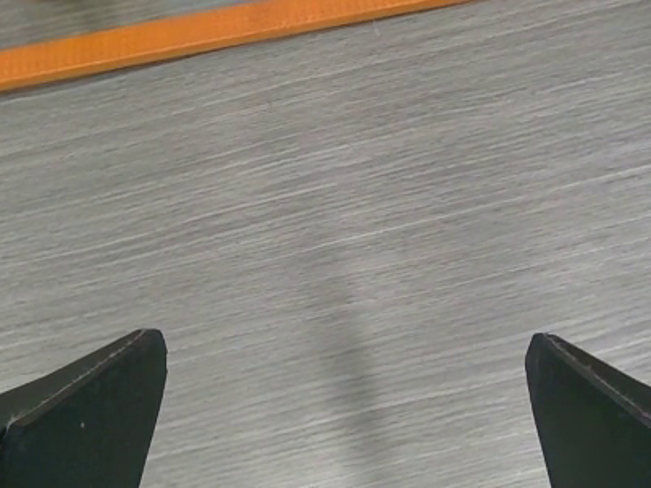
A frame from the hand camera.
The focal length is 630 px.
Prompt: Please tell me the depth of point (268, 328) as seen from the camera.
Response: Point (268, 328) lies at roughly 33.2 cm from the camera.

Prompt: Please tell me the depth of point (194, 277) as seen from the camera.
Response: From where the picture was taken, point (194, 277) is about 34.1 cm away.

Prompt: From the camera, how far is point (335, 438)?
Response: In this image, the depth of point (335, 438) is roughly 31.6 cm.

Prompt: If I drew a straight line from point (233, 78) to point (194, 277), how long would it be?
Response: A string stretched from point (233, 78) to point (194, 277) would measure 11.6 cm.

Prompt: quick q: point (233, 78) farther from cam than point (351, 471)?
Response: yes

